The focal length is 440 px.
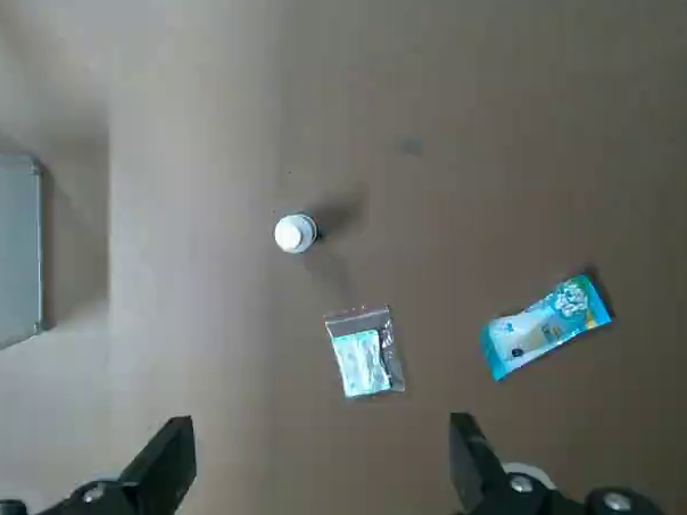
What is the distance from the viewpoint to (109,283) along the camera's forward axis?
62.1cm

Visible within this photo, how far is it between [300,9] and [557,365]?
58.8 centimetres

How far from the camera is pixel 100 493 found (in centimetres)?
9.5

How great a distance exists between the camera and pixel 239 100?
58.3cm

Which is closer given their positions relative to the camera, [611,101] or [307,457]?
[611,101]

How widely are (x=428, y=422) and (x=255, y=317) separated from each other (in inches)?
11.34

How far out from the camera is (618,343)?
59.7 centimetres

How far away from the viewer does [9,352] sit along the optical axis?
2.103 feet

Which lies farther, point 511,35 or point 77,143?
point 77,143

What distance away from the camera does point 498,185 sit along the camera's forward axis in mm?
580

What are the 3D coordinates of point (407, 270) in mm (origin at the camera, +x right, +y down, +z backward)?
(87, 17, -599)

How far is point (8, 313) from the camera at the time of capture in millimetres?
560

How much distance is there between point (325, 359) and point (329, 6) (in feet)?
1.538

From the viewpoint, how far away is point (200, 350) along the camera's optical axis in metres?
0.627

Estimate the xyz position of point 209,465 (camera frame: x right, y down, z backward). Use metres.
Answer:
(-0.199, 0.310, -0.648)

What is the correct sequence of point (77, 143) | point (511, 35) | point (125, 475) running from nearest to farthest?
point (125, 475) → point (511, 35) → point (77, 143)

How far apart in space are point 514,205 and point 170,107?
476mm

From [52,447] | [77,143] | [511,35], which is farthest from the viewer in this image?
[52,447]

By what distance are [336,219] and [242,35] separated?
0.266 meters

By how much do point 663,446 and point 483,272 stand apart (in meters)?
0.364

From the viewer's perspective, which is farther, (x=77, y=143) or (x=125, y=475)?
(x=77, y=143)

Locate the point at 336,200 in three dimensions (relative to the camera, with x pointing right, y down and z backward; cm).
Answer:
(-1.0, -7.6, -59.2)

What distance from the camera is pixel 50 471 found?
66.1 cm
